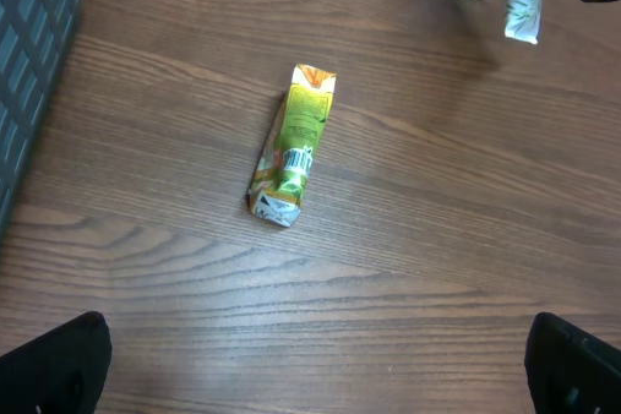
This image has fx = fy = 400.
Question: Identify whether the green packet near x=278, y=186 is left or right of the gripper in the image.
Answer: left

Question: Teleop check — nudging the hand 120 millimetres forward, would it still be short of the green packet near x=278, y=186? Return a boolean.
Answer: True

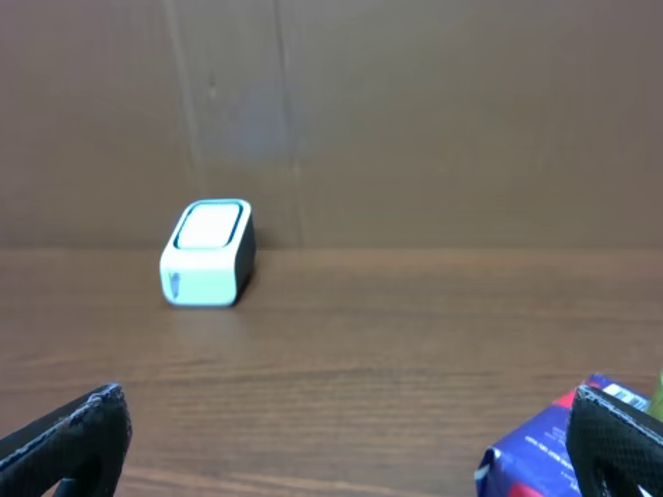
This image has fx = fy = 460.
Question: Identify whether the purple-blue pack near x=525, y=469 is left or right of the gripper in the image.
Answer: right

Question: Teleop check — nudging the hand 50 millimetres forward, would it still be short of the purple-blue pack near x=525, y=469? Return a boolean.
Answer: True

